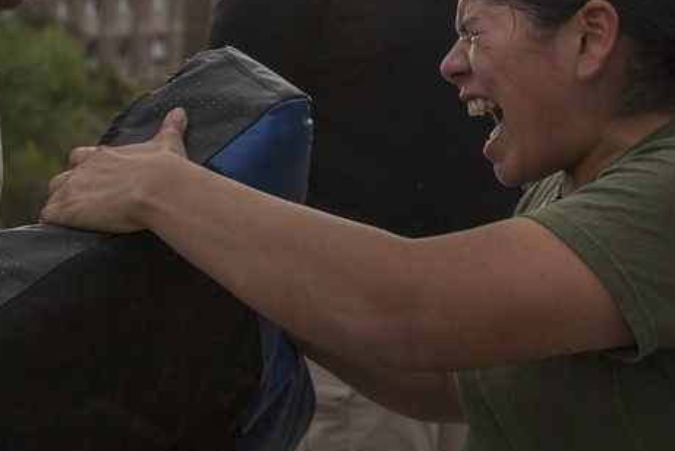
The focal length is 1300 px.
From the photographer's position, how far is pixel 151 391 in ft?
6.09

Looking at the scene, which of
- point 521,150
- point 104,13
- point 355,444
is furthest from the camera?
point 104,13

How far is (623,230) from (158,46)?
206 feet

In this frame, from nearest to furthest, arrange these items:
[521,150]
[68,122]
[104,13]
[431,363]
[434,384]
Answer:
[431,363], [521,150], [434,384], [68,122], [104,13]

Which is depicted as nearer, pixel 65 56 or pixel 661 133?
pixel 661 133

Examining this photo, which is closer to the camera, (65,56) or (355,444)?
(355,444)

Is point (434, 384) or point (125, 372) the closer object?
point (125, 372)

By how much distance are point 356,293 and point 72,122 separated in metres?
17.9

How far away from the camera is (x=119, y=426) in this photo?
1.80m

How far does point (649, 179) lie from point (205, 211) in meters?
0.59

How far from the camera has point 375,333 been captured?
1698 millimetres

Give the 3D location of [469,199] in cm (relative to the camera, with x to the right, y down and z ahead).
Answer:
(36, -7, 368)

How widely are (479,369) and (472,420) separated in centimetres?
25

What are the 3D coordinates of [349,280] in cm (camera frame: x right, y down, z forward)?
(1, 7, 171)

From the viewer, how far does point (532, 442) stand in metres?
1.89

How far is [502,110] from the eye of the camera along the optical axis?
78.7 inches

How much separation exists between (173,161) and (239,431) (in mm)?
526

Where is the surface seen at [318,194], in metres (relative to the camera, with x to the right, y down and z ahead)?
(-0.05, -0.09, 3.67)

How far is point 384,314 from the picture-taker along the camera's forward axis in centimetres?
169

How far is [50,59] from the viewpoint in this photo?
68.8 ft

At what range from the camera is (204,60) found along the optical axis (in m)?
2.16

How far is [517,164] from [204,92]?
50cm

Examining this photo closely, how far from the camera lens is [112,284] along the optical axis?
1.78 meters
